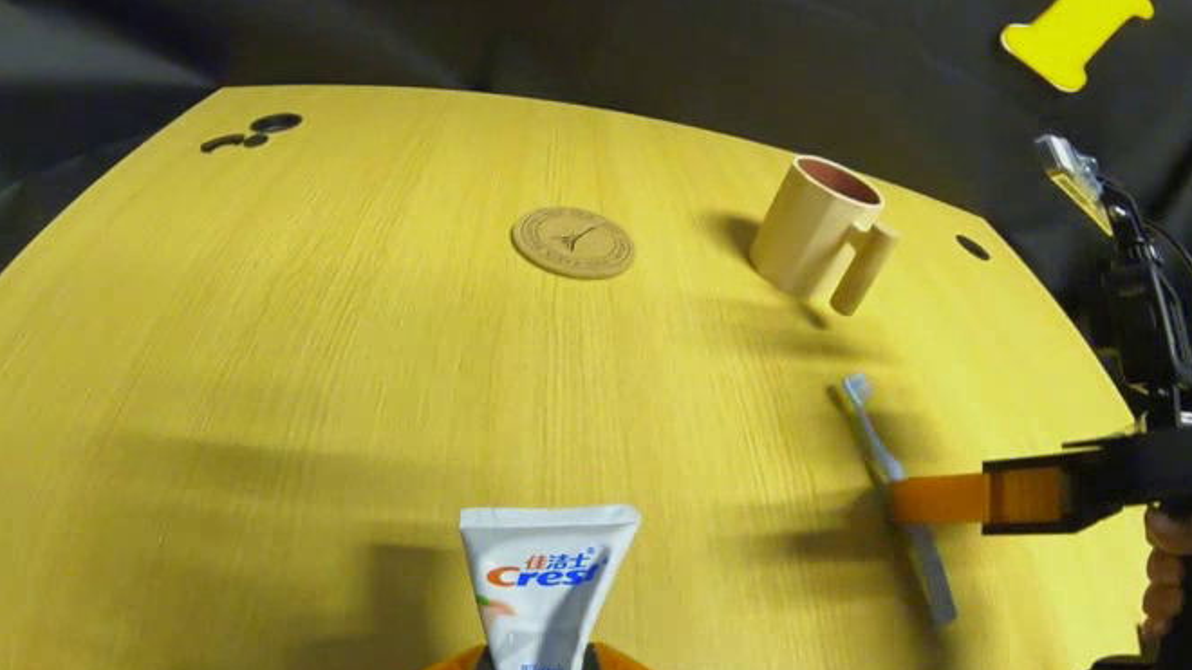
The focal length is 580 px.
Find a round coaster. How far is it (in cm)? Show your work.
Position in the image: (575, 241)
Endpoints: (513, 227), (630, 257)
Apparent span = sqrt((630 - 513)^2 + (257 - 227)^2) = 121 px
Actual span: about 9.0 cm
Depth = focal length * actual span / apparent span = 580 * 9.0 / 121 = 43.1 cm
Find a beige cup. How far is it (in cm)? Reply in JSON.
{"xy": [824, 210], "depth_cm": 35.1}
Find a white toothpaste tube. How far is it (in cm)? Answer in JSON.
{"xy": [542, 553], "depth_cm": 12.7}
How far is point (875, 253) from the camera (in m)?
0.325
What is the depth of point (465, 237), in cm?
39.6
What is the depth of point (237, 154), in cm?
43.9
